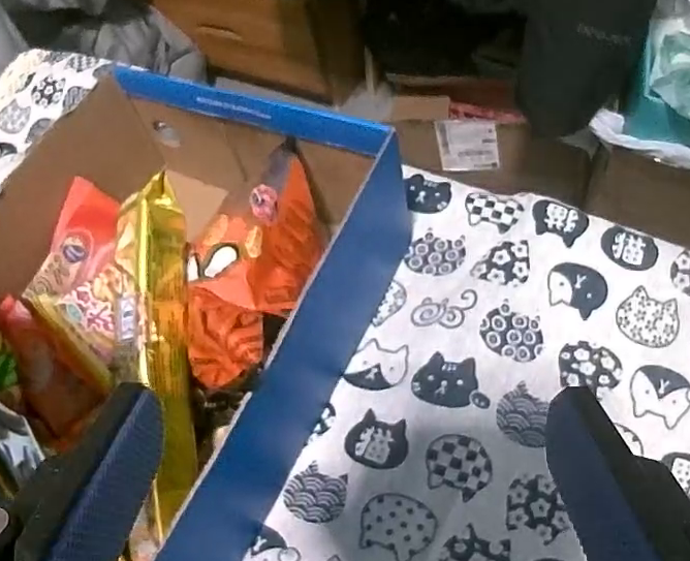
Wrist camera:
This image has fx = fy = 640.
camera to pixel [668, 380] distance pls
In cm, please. about 35.0cm
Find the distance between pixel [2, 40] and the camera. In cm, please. about 60.9cm
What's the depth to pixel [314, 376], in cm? about 34.0cm
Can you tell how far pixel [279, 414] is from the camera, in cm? about 31.2cm
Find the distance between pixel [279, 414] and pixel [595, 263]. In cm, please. about 21.8cm
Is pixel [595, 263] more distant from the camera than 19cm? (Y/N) Y
